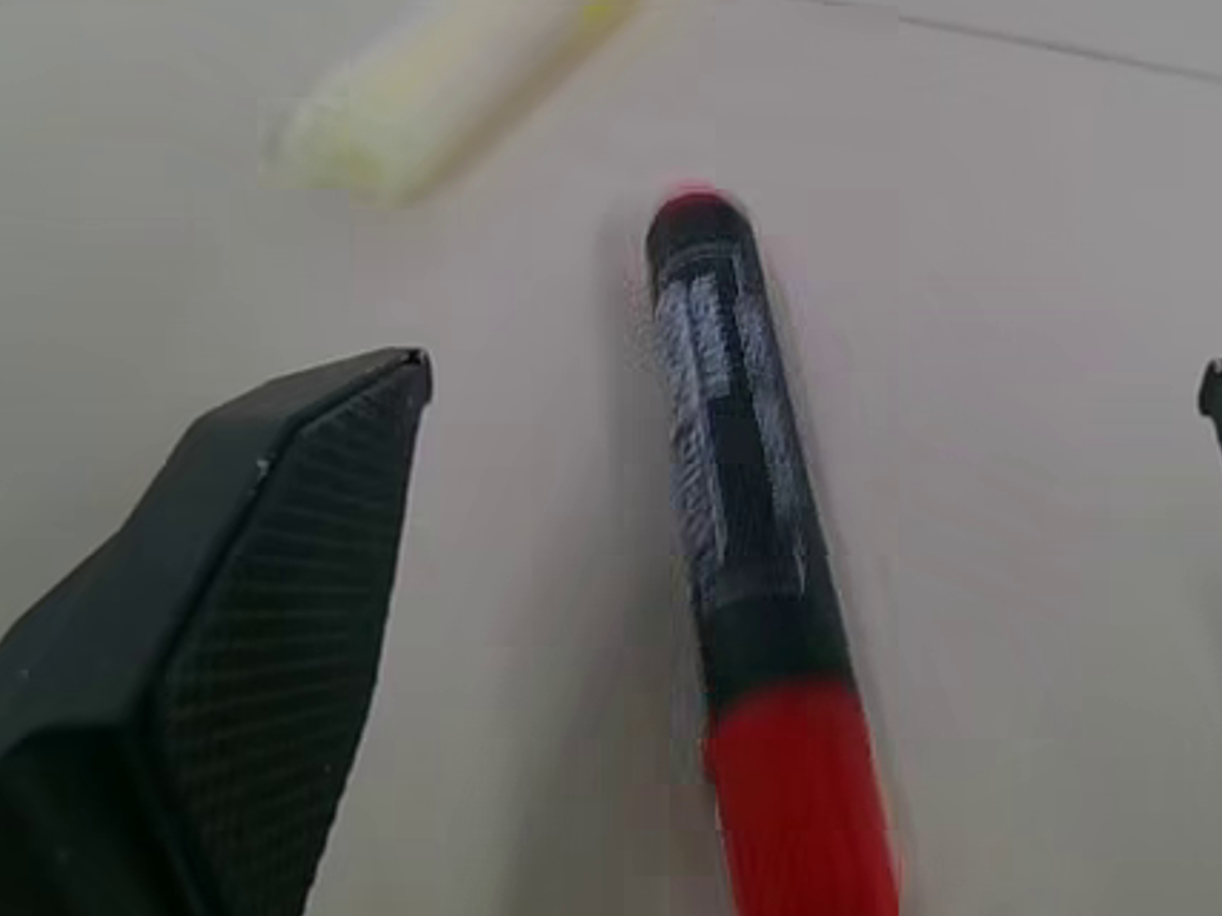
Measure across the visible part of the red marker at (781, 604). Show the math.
Real size ≈ 1.8 cm
Edge pixels: (693, 622), (836, 593)
Apparent size = √((836 − 693)² + (622 − 593)²) = 146 px
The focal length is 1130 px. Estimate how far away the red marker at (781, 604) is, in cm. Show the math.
Distance = focal length × real size ÷ apparent size = 1130 × 1.8 ÷ 146 = 13.9 cm
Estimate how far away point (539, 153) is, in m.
0.21
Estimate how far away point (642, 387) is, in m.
0.17
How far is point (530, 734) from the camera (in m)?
0.13
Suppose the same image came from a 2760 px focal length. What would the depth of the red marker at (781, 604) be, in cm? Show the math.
Distance = focal length × real size ÷ apparent size = 2760 × 1.8 ÷ 146 = 34.0 cm
